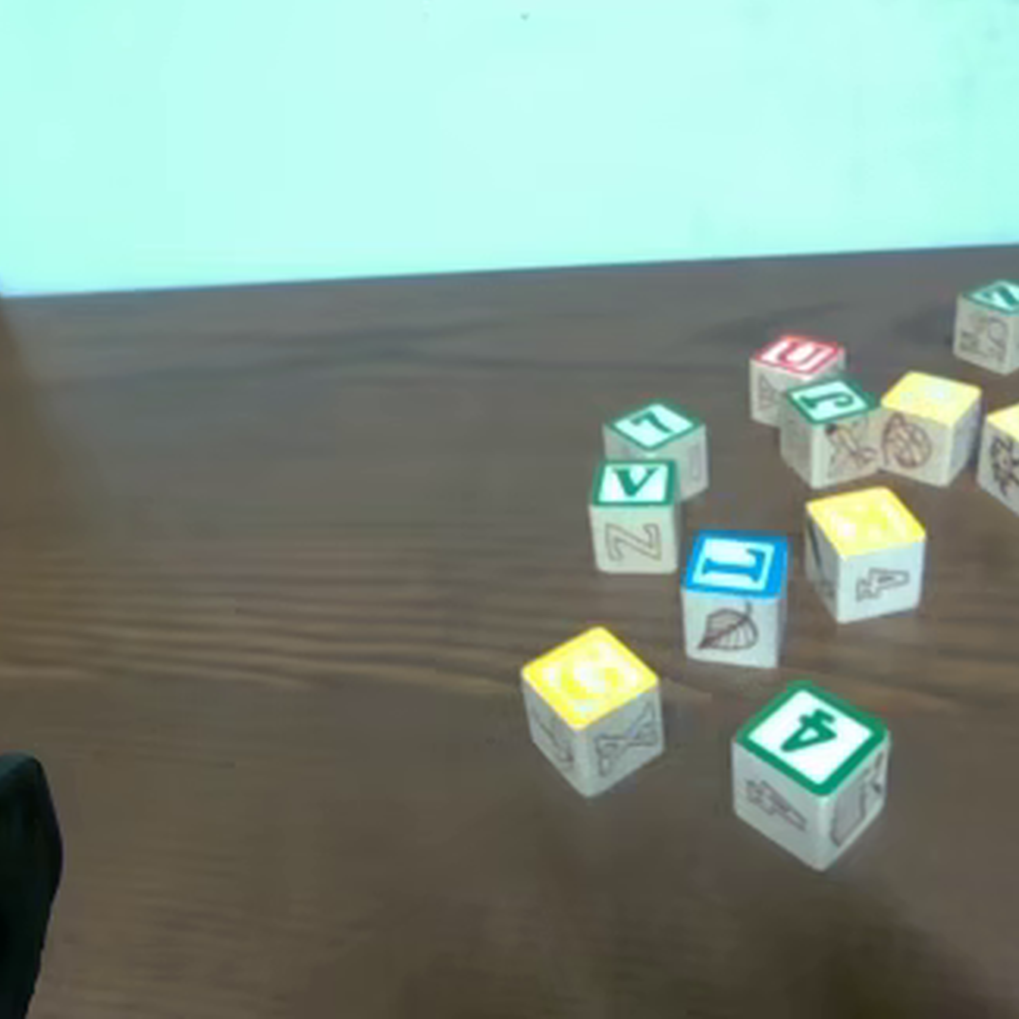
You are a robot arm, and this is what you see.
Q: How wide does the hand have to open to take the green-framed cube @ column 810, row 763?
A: 4.3 centimeters
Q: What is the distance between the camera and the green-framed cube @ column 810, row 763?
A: 25.7 centimeters
